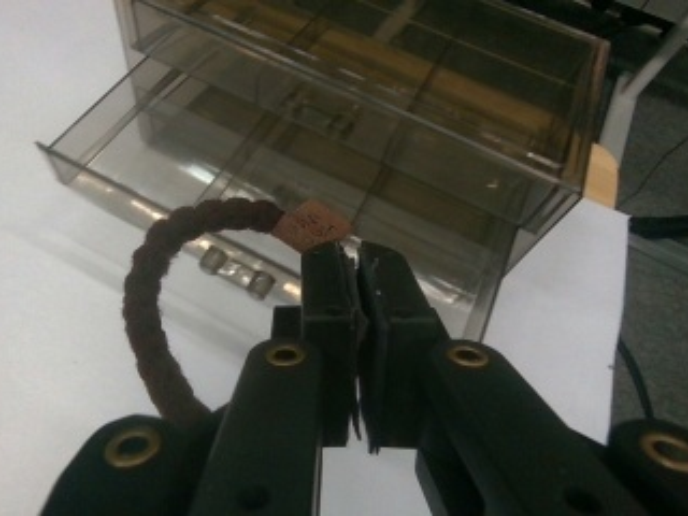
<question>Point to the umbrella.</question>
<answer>Not in view.</answer>
